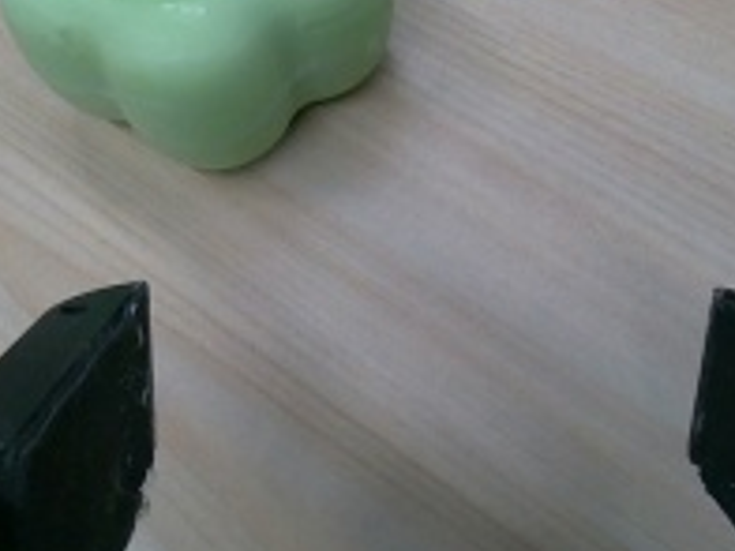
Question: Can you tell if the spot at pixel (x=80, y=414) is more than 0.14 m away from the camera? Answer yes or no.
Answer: No.

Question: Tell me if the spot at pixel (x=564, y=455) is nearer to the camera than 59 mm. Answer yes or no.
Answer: No.

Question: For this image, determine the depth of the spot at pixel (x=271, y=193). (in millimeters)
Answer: Approximately 150 mm.

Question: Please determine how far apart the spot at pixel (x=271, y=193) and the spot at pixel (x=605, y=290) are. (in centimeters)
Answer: Approximately 6.2 cm.

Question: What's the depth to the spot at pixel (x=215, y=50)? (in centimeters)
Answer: Approximately 12.2 cm.

